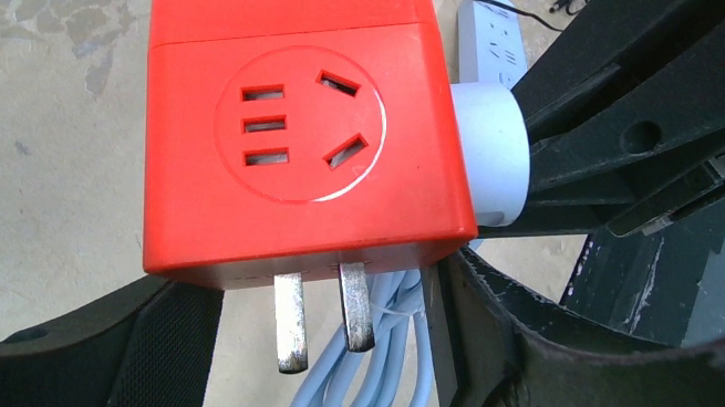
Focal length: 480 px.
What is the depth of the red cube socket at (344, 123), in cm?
8.5
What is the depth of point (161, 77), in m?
0.086
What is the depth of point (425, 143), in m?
0.083
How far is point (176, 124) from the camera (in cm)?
8.3
